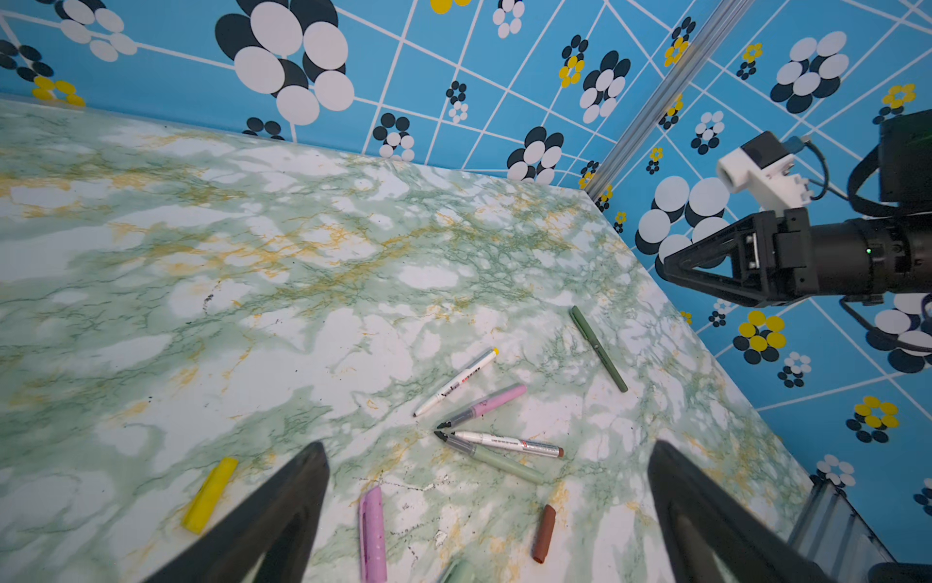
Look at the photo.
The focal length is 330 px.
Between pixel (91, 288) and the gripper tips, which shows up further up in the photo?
Pixel (91, 288).
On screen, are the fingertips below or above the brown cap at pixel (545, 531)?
Above.
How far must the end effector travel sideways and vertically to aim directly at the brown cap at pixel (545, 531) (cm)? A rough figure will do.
6 cm to the right, then 25 cm down.
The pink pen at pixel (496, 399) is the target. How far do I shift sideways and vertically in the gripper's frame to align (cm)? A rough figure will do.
2 cm to the right, then 19 cm down.
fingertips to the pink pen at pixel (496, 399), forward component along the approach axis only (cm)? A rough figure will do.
20 cm.
